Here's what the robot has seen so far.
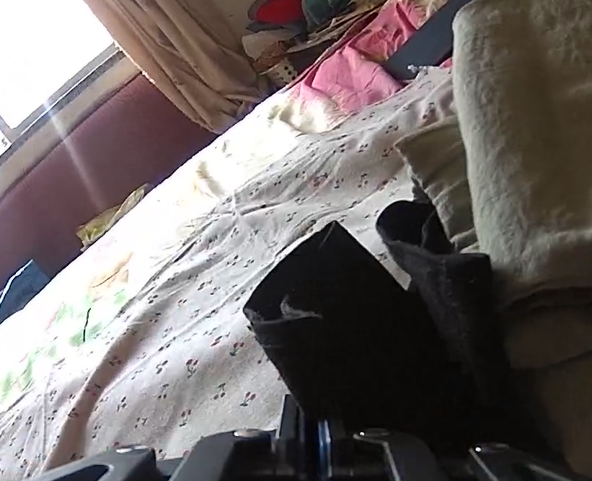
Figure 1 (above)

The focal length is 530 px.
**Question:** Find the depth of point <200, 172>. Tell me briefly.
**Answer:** Roughly 833 millimetres from the viewpoint.

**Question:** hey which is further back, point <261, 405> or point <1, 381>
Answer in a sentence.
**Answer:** It would be point <1, 381>.

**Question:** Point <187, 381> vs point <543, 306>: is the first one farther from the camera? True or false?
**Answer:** true

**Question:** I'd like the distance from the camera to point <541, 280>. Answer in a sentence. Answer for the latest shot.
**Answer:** The depth is 142 millimetres.

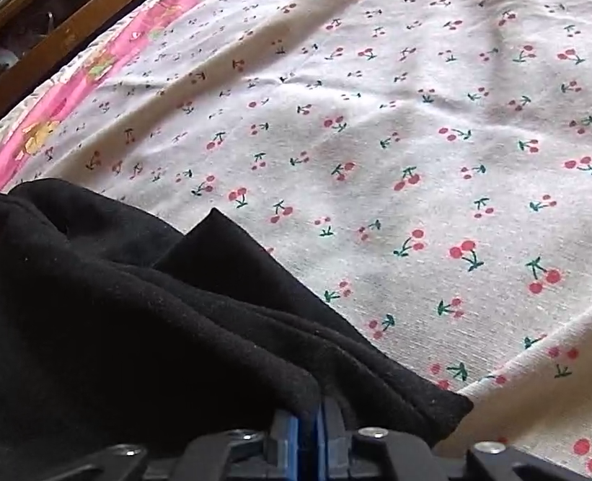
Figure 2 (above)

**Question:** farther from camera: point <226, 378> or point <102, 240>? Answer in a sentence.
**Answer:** Point <102, 240> is further.

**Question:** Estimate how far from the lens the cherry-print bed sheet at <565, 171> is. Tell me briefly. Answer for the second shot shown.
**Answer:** 225 millimetres from the camera.

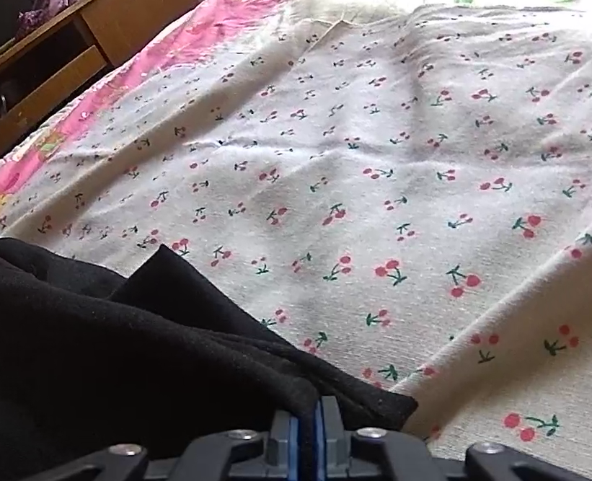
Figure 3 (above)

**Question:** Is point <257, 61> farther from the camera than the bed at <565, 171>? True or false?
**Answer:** true

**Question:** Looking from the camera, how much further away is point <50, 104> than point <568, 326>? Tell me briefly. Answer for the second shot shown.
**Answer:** Roughly 540 millimetres.

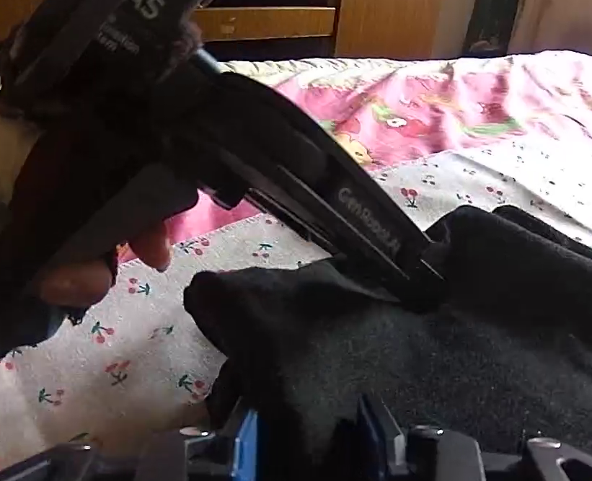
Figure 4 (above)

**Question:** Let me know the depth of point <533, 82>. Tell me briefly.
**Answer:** 843 millimetres or so.

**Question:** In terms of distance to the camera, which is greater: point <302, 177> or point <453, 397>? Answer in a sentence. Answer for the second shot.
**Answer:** Point <302, 177> is farther.

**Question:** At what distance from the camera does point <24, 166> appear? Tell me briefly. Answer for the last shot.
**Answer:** 125 millimetres or so.

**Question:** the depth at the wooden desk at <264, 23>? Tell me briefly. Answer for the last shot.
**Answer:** Looks like 1053 millimetres.

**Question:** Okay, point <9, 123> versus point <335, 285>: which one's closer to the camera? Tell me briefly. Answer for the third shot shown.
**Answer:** Point <335, 285>, I think.

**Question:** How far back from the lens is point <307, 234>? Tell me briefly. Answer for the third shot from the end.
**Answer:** Roughly 283 millimetres from the viewpoint.

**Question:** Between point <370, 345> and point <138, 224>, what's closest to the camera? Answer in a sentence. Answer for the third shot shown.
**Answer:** Point <370, 345> is in front.

